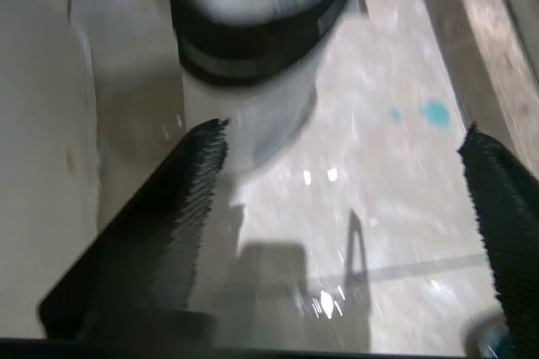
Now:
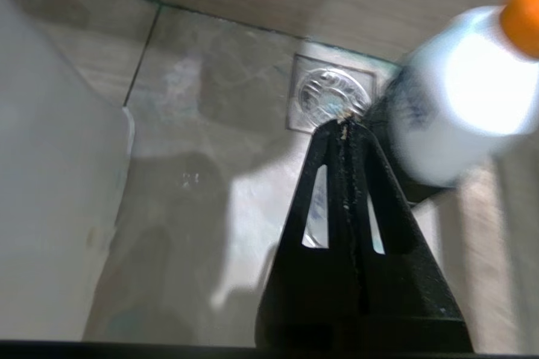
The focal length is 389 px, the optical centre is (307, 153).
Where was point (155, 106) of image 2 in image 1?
[107, 15]
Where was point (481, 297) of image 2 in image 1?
[520, 140]
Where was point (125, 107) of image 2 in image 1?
[70, 21]
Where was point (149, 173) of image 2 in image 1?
[120, 88]
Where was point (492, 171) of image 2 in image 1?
[500, 13]
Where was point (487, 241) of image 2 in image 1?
[513, 83]
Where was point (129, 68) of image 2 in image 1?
out of view
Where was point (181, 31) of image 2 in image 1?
out of view
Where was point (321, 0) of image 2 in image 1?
out of view
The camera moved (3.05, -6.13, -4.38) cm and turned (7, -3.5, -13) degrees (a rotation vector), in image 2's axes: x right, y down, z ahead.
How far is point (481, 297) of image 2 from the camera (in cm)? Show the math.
In image 1: (520, 140)
Lens distortion: small
Without the rotation = (520, 140) rotated by (-7, 3.5, 13) degrees = (546, 241)
Shift in x = 546 - 481 = 65 px
Pixels from centre = 546 - 307 = 239 px
Depth = (focal length * move right - pixels from centre * move ahead) / shift = (389 * 3.05 - 239 * (-4.38)) / 65 = (1186.45 - (-1046.82)) / 65 = 2233.27 / 65 = 34.4 cm
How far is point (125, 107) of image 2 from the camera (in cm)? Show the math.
In image 1: (70, 21)
Lens distortion: small
Without the rotation = (70, 21) rotated by (-7, 3.5, 13) degrees = (137, 32)
Shift in y = 32 - 107 = -75 px
Pixels from centre = 32 - 153 = -121 px
Depth = (focal length * move down - pixels from centre * move ahead) / shift = (389 * (-6.13) - (-121) * (-4.38)) / (-75) = (-2384.57 - 529.98) / (-75) = -2914.55 / (-75) = 38.9 cm
